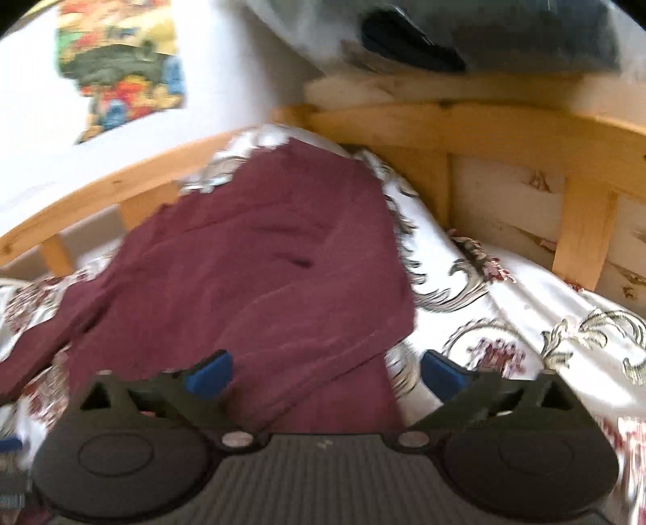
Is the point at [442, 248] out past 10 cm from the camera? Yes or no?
Yes
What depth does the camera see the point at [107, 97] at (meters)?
0.379 m
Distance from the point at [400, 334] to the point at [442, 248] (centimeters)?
9.8 cm
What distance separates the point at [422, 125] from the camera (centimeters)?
29.0 cm
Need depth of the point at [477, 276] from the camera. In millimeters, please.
220 mm
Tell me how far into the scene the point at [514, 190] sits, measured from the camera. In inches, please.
9.7 in
